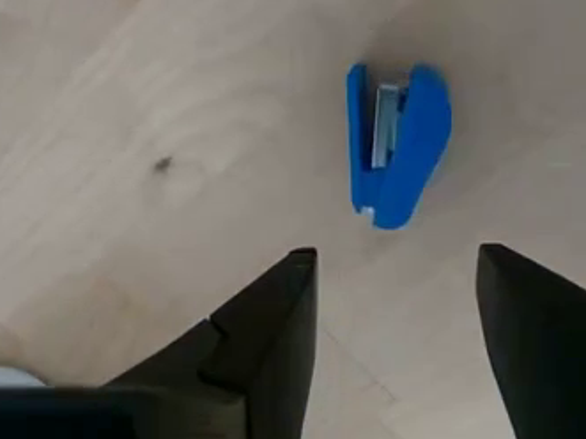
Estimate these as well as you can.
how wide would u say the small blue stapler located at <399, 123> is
~0.9in.
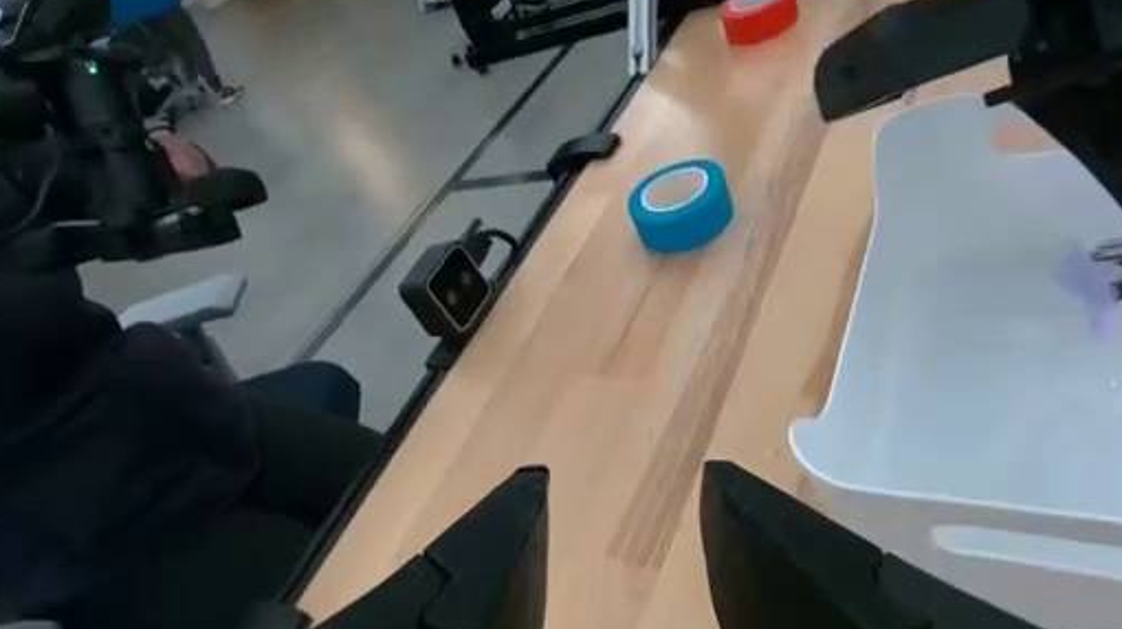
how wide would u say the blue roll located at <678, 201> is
~2.4in.
